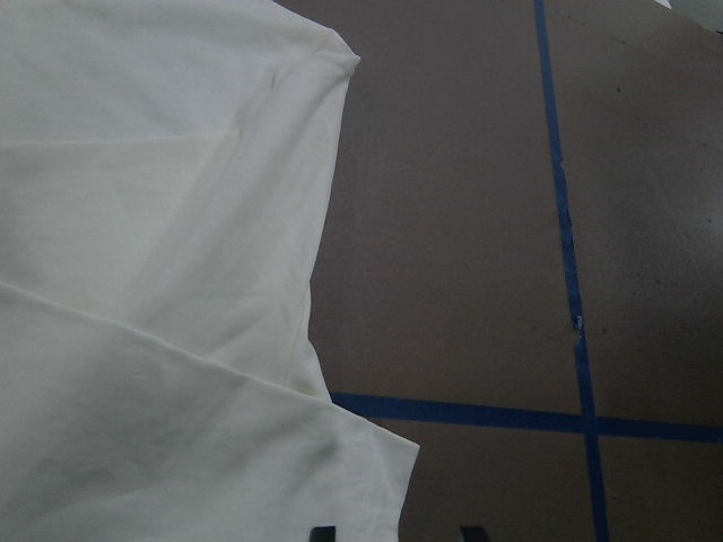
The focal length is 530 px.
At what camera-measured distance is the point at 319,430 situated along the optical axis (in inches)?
8.68

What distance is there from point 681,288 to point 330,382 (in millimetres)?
274

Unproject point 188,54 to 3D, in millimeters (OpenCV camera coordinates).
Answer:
(-89, -112, 268)

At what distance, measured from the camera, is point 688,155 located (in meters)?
0.431

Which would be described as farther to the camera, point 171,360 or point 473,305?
point 473,305

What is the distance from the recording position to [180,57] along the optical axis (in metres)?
0.265

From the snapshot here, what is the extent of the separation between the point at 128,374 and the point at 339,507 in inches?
3.92

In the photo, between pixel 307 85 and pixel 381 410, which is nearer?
pixel 381 410

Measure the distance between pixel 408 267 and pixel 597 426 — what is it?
14.1 centimetres

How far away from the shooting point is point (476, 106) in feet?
1.130

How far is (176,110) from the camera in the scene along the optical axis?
254 mm

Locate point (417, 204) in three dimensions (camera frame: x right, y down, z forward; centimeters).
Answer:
(3.1, -3.9, 29.7)

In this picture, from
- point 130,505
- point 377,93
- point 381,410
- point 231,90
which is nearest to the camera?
point 130,505

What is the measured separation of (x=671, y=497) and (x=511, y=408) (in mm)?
118

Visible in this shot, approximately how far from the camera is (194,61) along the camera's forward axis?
0.268 m

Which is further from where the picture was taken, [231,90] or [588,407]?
[588,407]

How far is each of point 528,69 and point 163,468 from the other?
1.142 ft

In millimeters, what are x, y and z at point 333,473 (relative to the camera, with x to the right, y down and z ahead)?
(-12, 83, 218)

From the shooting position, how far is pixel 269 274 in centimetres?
23.6

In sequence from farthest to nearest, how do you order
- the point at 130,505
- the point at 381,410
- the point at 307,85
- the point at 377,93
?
the point at 377,93 > the point at 307,85 > the point at 381,410 > the point at 130,505

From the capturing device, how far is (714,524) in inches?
12.10

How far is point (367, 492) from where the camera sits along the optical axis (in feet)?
0.720

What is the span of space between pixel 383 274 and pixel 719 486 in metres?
0.249
